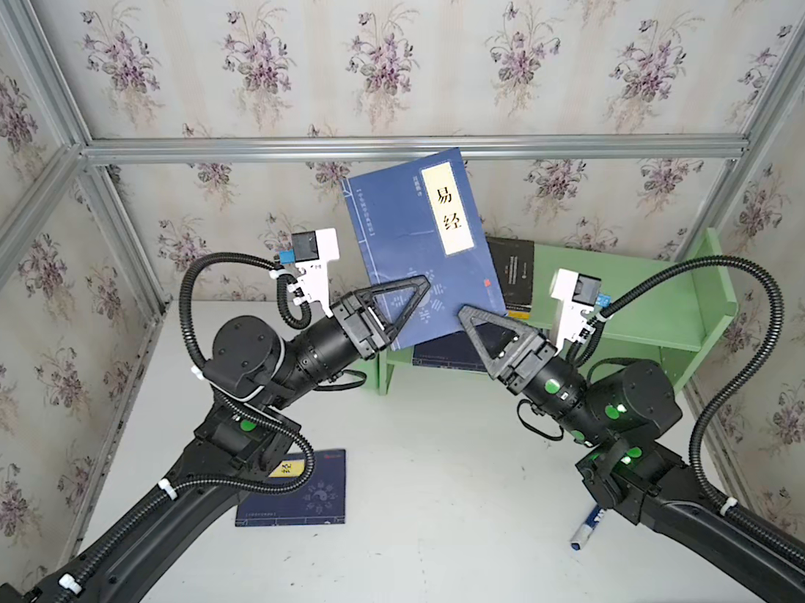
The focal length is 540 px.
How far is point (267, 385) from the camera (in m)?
0.496
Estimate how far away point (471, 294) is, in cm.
56.6
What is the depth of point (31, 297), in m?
0.858
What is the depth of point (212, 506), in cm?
48.6
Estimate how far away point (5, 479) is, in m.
0.797
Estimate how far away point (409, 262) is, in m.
0.563
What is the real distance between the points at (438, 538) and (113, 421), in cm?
69.1
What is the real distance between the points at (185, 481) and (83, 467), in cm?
64.2
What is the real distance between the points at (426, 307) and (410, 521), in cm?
46.6
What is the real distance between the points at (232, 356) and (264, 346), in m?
0.030
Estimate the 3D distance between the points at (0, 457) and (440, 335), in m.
0.685
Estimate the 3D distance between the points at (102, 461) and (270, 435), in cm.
68.3
